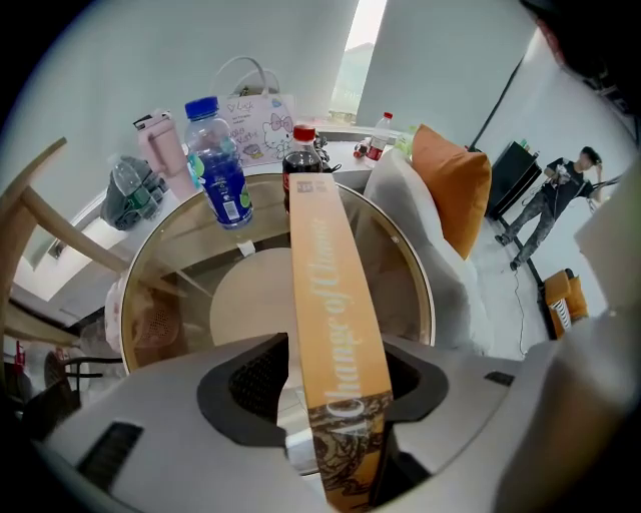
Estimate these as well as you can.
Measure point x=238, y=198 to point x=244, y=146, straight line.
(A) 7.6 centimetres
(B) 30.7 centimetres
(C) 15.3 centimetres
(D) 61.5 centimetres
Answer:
(B) 30.7 centimetres
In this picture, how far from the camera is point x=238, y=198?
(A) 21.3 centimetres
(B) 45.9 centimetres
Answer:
(A) 21.3 centimetres
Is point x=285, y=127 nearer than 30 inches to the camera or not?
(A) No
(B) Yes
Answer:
(B) Yes
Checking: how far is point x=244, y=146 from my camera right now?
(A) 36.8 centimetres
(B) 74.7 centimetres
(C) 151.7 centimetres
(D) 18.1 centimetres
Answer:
(A) 36.8 centimetres
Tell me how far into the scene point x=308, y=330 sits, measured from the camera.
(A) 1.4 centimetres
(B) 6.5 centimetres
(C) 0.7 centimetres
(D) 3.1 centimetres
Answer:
(B) 6.5 centimetres
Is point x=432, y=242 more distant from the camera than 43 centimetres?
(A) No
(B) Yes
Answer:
(A) No
